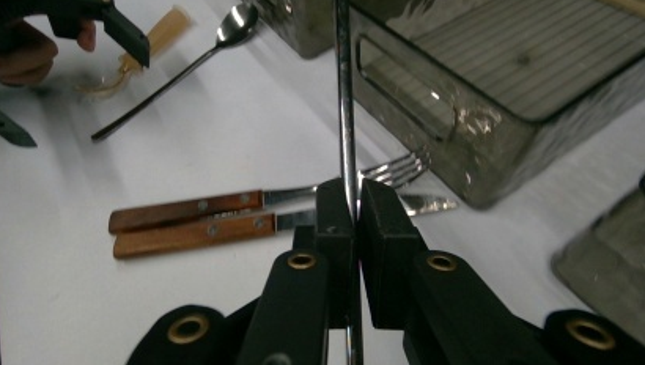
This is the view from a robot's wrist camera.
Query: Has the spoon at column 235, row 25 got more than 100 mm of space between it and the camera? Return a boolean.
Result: True
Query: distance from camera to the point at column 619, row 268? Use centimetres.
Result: Roughly 14.6 cm.
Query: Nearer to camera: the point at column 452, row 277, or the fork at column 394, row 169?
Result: Pretty sure it's the point at column 452, row 277.
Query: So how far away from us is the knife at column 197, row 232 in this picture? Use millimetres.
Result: It's about 200 mm away.
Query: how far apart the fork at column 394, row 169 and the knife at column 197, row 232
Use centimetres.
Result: Best guess: 12.6 cm.
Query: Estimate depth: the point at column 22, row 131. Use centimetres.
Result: Depth: 19.3 cm.
